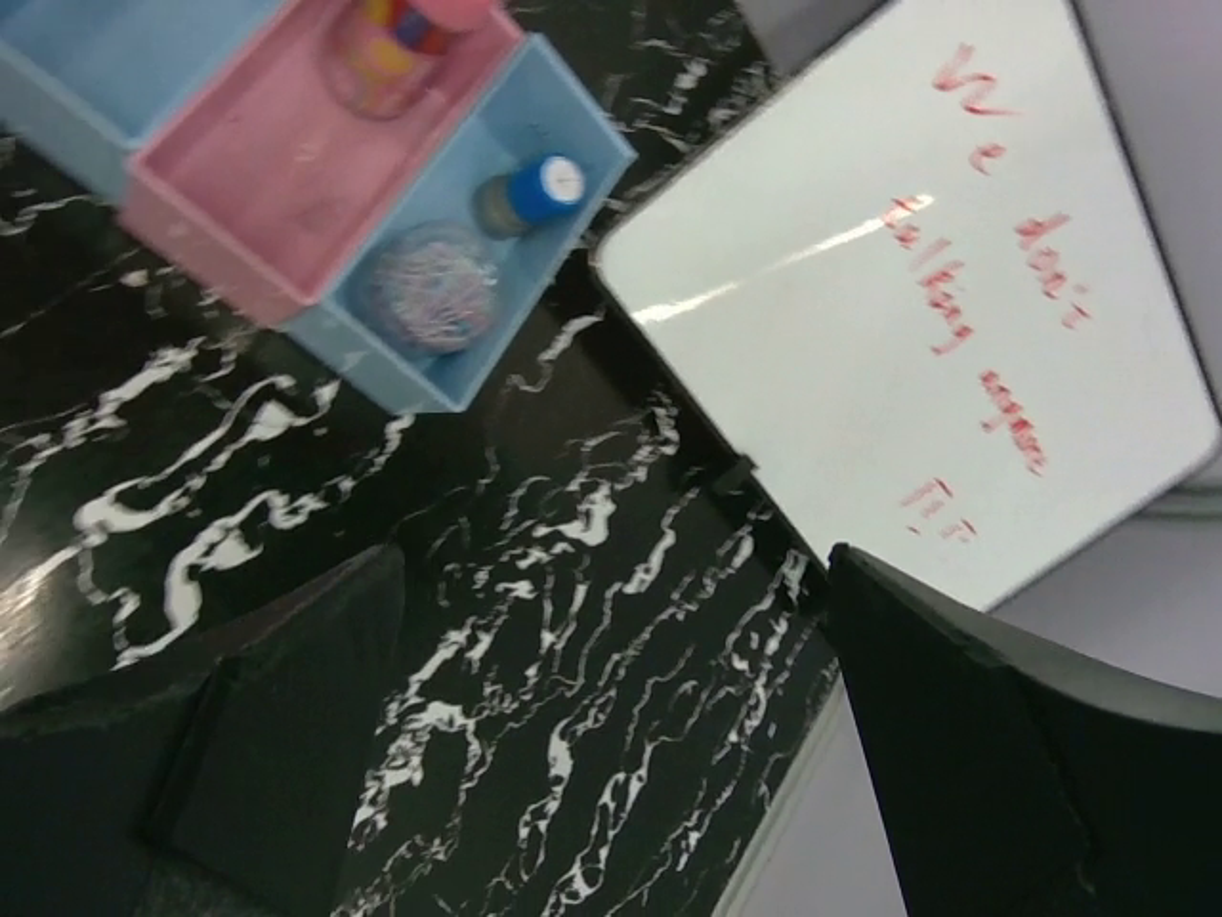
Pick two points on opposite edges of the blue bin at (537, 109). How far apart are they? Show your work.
Physical span ≈ 17.8 cm
Opposite edges: (357, 386), (597, 107)
Apparent span = √((597 − 357)² + (386 − 107)²) = 368 px
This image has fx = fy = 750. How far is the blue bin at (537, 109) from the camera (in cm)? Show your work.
Distance = focal length × physical span / apparent span = 750 × 17.8 / 368 = 36.3 cm
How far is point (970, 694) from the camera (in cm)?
8.9
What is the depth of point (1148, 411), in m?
0.522
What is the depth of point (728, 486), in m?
0.483
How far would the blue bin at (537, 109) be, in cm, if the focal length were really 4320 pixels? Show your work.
Distance = focal length × physical span / apparent span = 4320 × 17.8 / 368 = 209.0 cm
